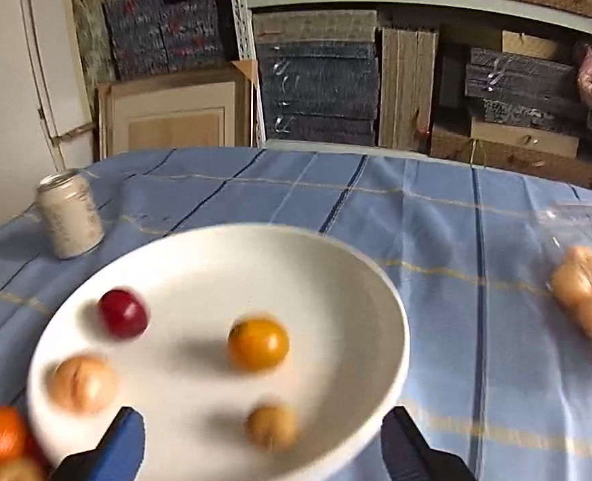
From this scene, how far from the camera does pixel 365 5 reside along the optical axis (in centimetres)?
115.9

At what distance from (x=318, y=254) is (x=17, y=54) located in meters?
1.454

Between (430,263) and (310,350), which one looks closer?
(310,350)

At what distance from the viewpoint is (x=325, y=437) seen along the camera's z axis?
0.669 ft

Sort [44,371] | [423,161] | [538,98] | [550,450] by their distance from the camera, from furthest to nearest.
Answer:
[538,98] → [423,161] → [44,371] → [550,450]

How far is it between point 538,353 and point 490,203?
258 millimetres

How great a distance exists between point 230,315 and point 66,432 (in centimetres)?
15.5

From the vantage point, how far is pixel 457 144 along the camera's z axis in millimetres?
1215

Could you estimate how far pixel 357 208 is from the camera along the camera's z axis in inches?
18.79

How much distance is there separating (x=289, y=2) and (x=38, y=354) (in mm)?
1263

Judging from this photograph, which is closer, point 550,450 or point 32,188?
point 550,450

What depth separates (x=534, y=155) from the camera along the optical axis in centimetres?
111.9

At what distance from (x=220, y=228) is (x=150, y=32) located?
142.7 centimetres

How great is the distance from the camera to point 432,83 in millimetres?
1197

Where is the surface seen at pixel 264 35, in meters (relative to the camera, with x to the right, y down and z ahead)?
(-0.090, -0.694, 1.278)

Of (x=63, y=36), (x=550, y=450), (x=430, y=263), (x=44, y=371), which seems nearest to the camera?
(x=550, y=450)

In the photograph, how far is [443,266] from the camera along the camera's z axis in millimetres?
370

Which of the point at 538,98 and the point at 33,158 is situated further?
the point at 33,158

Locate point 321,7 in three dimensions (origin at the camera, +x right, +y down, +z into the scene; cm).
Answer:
(9.3, -75.5, 119.0)

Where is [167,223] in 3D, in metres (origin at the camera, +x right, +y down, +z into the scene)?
(-0.151, -0.023, 0.479)

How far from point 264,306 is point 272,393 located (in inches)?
3.38

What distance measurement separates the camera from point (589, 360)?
25.7 cm

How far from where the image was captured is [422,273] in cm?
36.4
